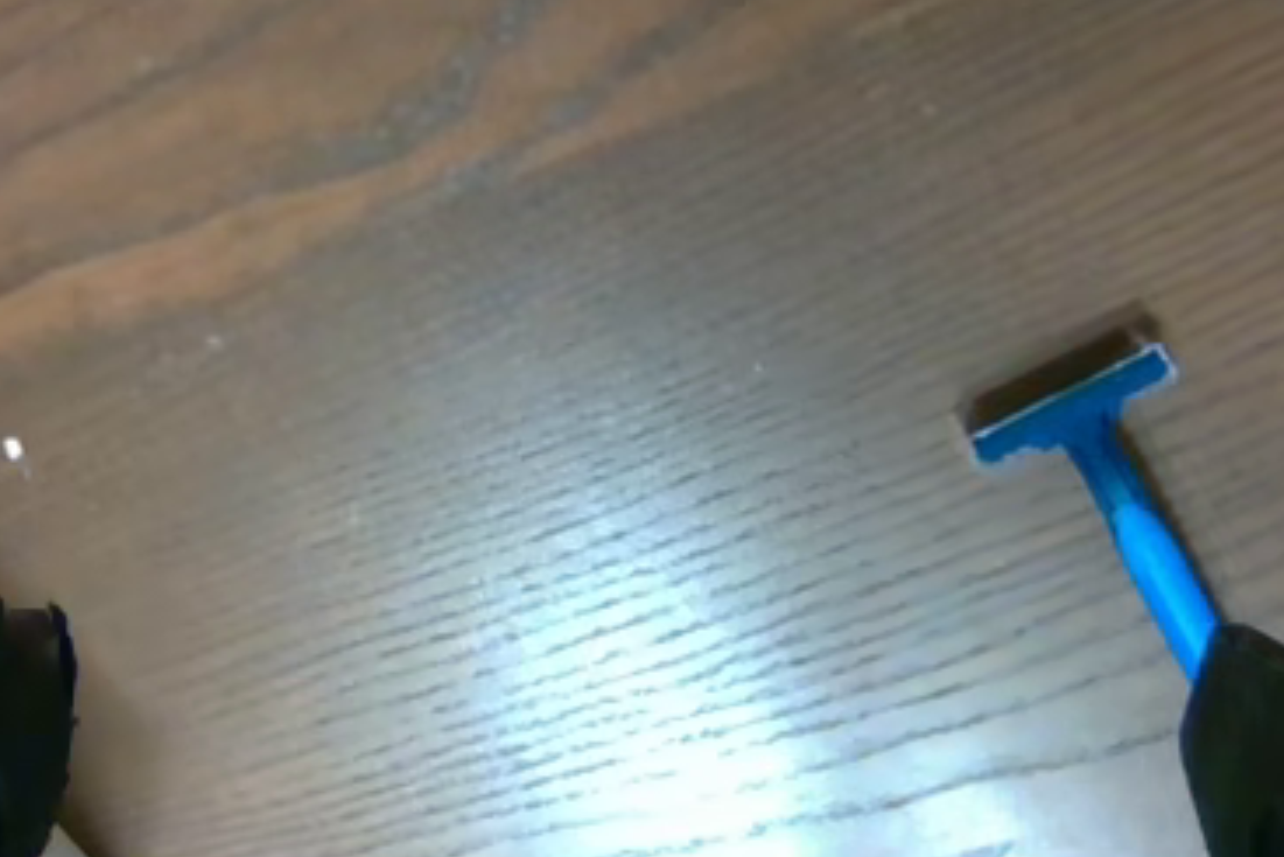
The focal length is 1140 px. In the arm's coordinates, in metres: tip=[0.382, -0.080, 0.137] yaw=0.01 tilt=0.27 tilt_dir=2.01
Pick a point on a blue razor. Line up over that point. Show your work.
Blue razor: pixel (1065, 418)
Spot straight below the gripper: (709, 335)
Offset right in the image ≈ 0.072 m
Offset up in the image ≈ -0.014 m
Image right, in the arm's axes = (cos(yaw), sin(yaw)) = (cos(0.01), sin(0.01)) = (1.000, 0.010)
Image up, in the arm's axes = (-sin(yaw), cos(yaw)) = (-0.010, 1.000)
Move = offset right × image right + offset up × image up = 0.072 × (1.000, 0.010) + (-0.014) × (-0.010, 1.000) = (0.072, -0.013) m
Target = tip + move = (0.382, -0.080) + (0.072, -0.013) = (0.454, -0.093) m
Length of the move = √(0.072² + (-0.013)²) = 0.073 m
Lined up before the move (within 0.02 m)? 0.073 ≥ 0.02, so no
